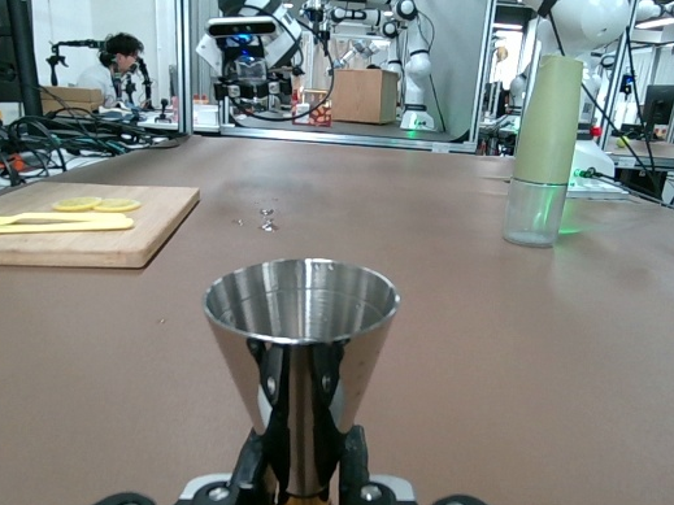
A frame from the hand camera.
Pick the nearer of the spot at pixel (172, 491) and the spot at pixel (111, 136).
the spot at pixel (172, 491)
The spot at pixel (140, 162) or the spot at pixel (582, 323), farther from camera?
the spot at pixel (140, 162)
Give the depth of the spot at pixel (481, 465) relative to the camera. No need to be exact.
around 0.25 m
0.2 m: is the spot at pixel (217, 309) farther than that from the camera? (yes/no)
no
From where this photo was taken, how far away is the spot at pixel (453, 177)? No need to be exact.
around 1.25 m
